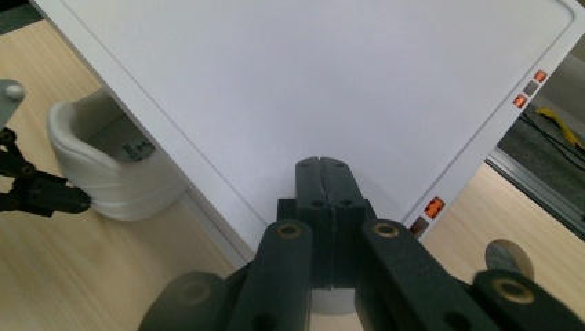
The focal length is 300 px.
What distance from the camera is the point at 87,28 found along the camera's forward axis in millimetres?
134

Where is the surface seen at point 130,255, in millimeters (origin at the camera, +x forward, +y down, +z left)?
(252, 77, 137)

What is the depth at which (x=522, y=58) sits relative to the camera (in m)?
0.17

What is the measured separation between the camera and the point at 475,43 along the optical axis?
0.17 m

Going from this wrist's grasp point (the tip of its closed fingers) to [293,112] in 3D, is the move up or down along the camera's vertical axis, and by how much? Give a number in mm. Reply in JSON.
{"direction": "up", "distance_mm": 30}

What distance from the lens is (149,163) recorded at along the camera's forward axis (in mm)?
206

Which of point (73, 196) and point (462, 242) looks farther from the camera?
point (462, 242)

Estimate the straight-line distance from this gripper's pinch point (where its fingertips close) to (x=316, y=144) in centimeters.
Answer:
1.8

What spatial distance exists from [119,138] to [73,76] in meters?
0.15

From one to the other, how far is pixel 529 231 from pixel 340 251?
333 millimetres

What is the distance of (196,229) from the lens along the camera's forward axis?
269 mm

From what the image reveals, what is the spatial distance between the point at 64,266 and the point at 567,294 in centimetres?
45.5

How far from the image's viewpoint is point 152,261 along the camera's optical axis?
25.3cm

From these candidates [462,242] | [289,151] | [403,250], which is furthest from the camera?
[462,242]

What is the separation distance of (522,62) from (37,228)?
1.216 feet

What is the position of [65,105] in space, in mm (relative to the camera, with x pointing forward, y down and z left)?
(209, -42, 159)

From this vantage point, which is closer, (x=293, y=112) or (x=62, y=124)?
(x=293, y=112)

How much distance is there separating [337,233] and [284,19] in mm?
119

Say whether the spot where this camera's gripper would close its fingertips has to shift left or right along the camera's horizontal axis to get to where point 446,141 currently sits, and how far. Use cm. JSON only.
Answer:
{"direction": "right", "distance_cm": 6.2}

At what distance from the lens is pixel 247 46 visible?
14.2cm

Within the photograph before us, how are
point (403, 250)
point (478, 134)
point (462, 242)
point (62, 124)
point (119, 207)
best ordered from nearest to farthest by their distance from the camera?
point (403, 250) < point (478, 134) < point (62, 124) < point (119, 207) < point (462, 242)

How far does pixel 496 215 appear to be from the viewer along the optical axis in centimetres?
31.3

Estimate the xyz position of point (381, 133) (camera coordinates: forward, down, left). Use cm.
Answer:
(13.4, -1.4, -4.0)

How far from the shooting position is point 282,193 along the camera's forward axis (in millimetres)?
94

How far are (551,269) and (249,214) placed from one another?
0.35 m

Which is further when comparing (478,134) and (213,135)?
(478,134)

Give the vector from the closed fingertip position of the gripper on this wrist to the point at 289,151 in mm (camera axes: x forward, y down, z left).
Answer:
(2, -12, 10)
